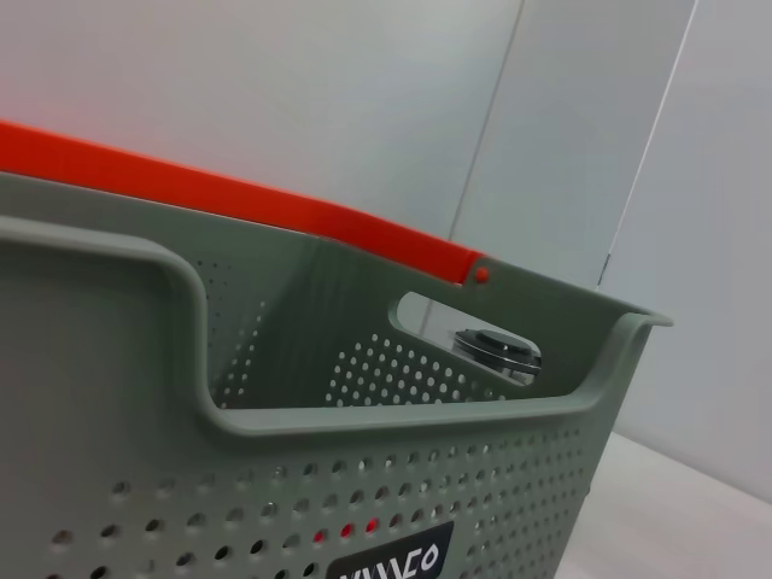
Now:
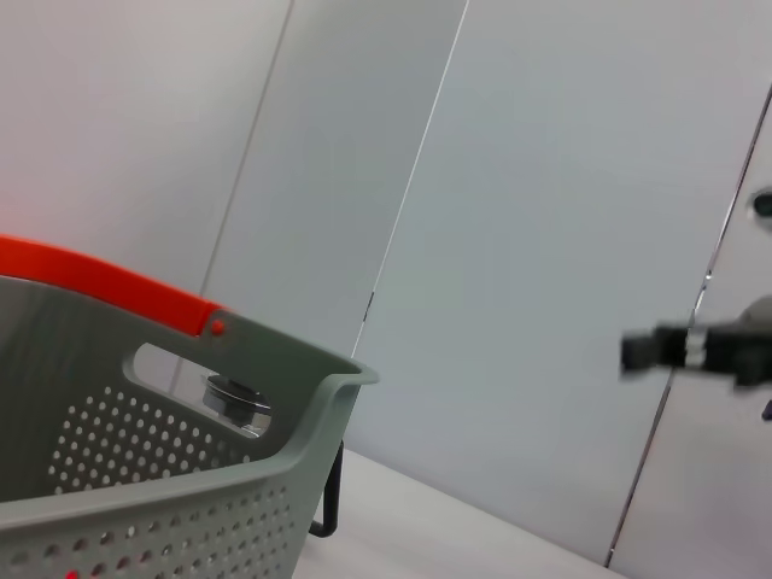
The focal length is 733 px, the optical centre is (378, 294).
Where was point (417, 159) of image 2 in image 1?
[662, 109]
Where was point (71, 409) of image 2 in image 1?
[341, 355]
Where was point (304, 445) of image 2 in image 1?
[602, 386]
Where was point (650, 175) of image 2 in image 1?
out of view
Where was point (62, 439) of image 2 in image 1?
[333, 383]
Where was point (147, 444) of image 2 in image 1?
[414, 389]
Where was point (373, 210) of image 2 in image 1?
[614, 165]
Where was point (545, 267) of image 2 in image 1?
out of view
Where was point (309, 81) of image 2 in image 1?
[554, 28]
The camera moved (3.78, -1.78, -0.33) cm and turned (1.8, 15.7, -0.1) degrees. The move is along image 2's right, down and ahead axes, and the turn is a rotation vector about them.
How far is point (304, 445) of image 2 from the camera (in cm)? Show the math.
Match in image 1: (602, 386)
Lens distortion: small
Without the rotation = (602, 386) rotated by (-1.8, -15.7, 0.1) degrees = (395, 405)
Parallax in x = 395 − 304 = 91 px
Pixels from centre = 395 − 378 = 17 px
Depth = (focal length × move right − pixels from centre × move ahead) ÷ parallax = (733 × 3.78 − 17 × (-0.33)) ÷ 91 = (2770.74 − (-5.61)) ÷ 91 = 2776.35 ÷ 91 = 30.5 cm
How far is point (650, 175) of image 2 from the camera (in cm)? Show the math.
Match in image 1: out of view, so can't triangulate
Estimated depth ≈ 89.7 cm
